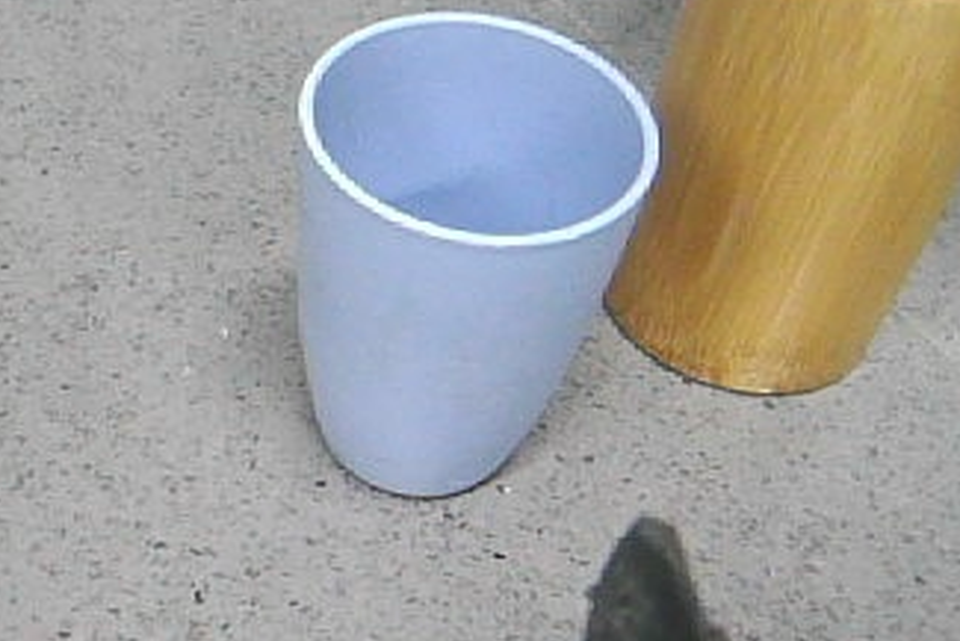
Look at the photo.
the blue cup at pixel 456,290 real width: 7.1 cm
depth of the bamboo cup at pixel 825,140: 34.6 cm
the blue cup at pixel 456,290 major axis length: 11.4 cm
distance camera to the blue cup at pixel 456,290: 30.0 cm
